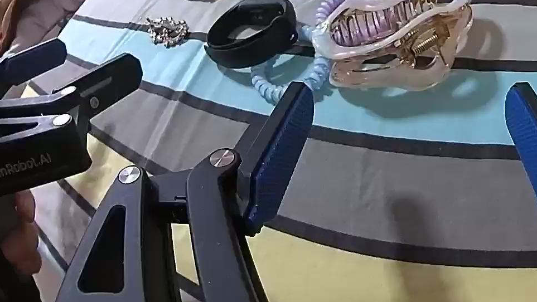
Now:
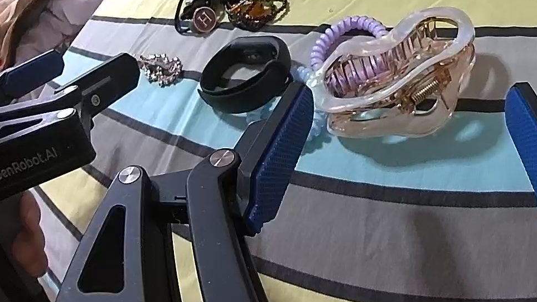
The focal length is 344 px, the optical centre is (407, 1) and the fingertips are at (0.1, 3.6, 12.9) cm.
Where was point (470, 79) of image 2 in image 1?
[467, 41]
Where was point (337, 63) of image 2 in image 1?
[341, 16]
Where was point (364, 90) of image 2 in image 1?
[366, 43]
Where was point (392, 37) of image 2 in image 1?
out of view
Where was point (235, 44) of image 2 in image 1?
[242, 5]
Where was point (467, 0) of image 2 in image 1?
out of view
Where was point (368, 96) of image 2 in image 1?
[370, 44]
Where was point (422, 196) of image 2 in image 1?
[418, 146]
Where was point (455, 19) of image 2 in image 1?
out of view
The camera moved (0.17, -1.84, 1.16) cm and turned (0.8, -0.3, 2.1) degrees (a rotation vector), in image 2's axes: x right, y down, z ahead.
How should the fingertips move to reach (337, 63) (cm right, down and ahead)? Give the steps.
Same point in image 1: (341, 16)
Lens distortion: small
With the camera's turn undone = (341, 16) rotated by (-0.8, 0.3, -2.1) degrees = (343, 23)
Shift in y = 23 − 63 = -40 px
Pixels from centre = 23 − 1 = 22 px
Depth = (focal length × move down − pixels from centre × move ahead) / shift = (344 × (-1.84) − 22 × 1.16) / (-40) = (-632.96 − 25.52) / (-40) = -658.48 / (-40) = 16.5 cm
Right of the camera = (x − centre x) × depth / focal length = (337 − 407) × 16.5 / 344 = -3.4 cm
Down from the camera = (y − centre y) × depth / focal length = (63 − 1) × 16.5 / 344 = 3.0 cm
From the fingertips = (right, down, depth) − fingertips = (-3.4, 3.0, 16.5) − (0.1, 3.6, 12.9) = (-3.5, -0.6, 3.6) cm
Between the fingers? no
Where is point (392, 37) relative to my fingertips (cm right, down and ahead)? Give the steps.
Same point in image 1: out of view, so can't triangulate
Depth by eye ≈ 17.2 cm
Right of the camera = (x − centre x) × depth / focal length = (392 − 407) × 17.2 / 344 = -0.8 cm
Down from the camera = (y − centre y) × depth / focal length = (37 − 1) × 17.2 / 344 = 1.8 cm
From the fingertips = (right, down, depth) − fingertips = (-0.8, 1.8, 17.2) − (0.1, 3.6, 12.9) = (-0.9, -1.8, 4.3) cm
Between the fingers? no
